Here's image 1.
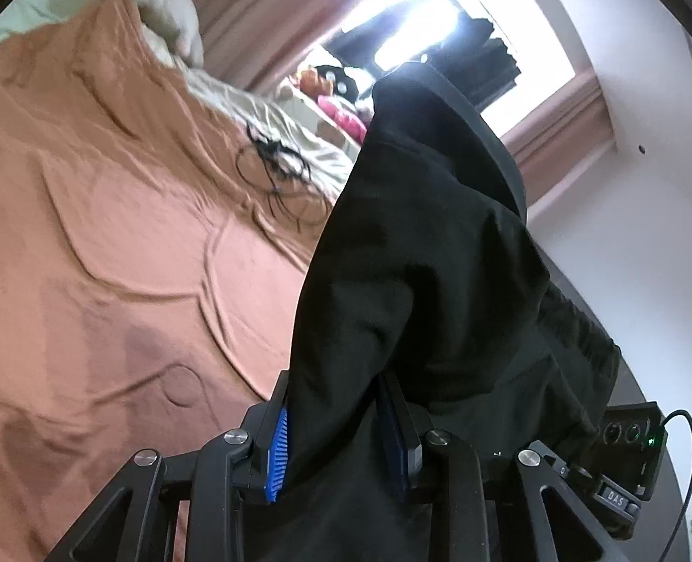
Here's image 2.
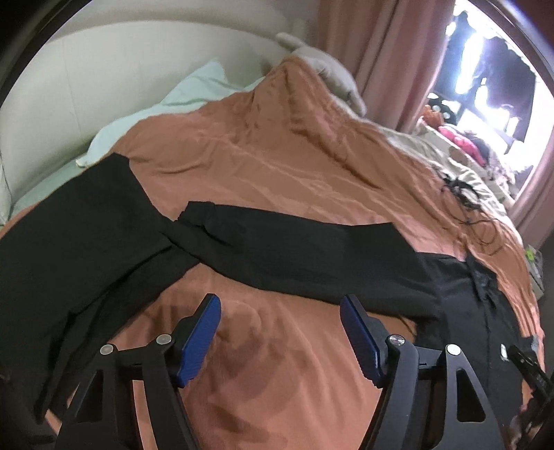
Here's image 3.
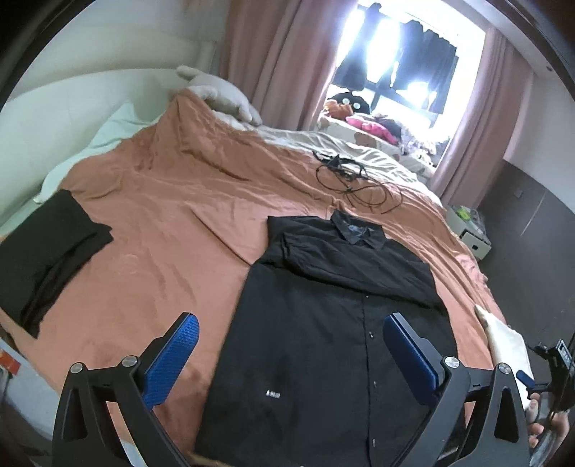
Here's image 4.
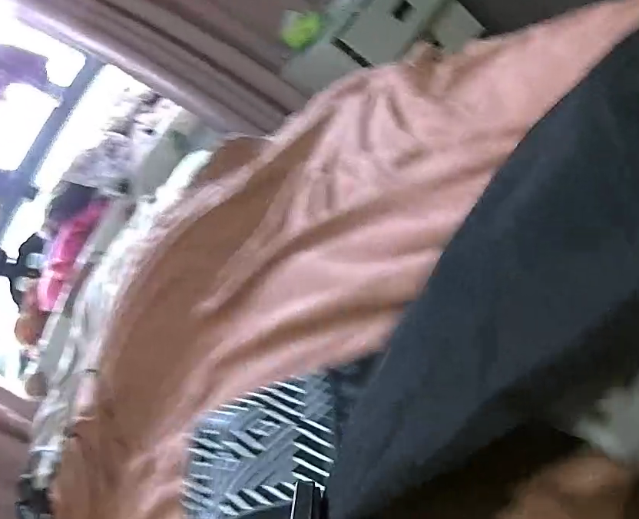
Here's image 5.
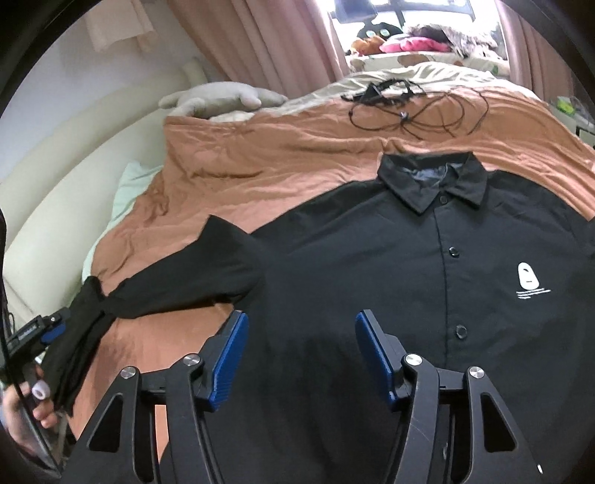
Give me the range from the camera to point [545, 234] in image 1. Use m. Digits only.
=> 1.817
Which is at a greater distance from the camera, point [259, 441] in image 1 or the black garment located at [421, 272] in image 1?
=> black garment located at [421, 272] in image 1
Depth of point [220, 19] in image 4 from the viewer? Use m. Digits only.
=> 1.351
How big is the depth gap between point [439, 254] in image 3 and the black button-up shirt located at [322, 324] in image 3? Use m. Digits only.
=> 0.360
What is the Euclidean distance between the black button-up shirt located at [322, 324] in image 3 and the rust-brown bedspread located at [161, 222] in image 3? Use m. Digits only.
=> 0.428
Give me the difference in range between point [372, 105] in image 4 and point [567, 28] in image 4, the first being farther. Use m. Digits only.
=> 0.196
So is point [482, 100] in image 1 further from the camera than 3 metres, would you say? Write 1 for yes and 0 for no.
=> 0
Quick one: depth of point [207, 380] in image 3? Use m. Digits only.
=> 0.255
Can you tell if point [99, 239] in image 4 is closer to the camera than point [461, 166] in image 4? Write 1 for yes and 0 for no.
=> 0
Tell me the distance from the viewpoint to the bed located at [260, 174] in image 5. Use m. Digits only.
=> 0.555
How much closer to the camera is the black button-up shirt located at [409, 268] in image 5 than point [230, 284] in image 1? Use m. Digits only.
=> 0.271
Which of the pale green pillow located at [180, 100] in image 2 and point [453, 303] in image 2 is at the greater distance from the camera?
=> pale green pillow located at [180, 100] in image 2
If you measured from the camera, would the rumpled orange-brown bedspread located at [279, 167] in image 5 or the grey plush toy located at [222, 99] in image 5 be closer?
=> rumpled orange-brown bedspread
